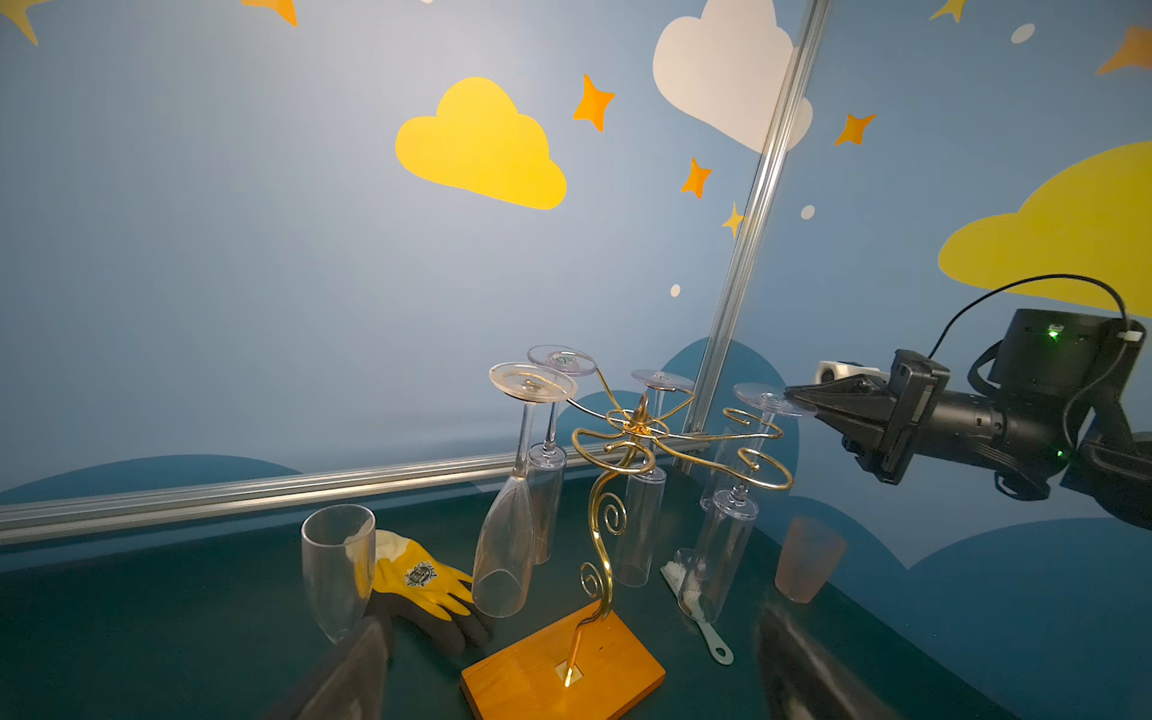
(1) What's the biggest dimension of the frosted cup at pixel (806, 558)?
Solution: Approximately 13.1 cm
